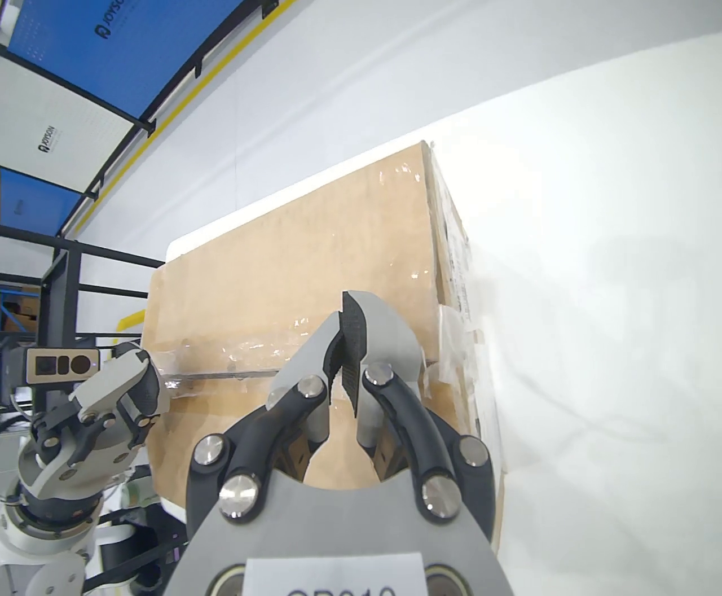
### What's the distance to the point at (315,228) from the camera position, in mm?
Roughly 185 mm from the viewpoint.

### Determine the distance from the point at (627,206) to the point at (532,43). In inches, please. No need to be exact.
39 in or so.

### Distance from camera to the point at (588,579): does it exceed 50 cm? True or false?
False.

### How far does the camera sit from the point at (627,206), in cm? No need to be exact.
It's about 22 cm away.

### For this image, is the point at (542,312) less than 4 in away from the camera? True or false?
False.

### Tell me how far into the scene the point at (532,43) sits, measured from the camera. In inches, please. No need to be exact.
Depth: 31 in.

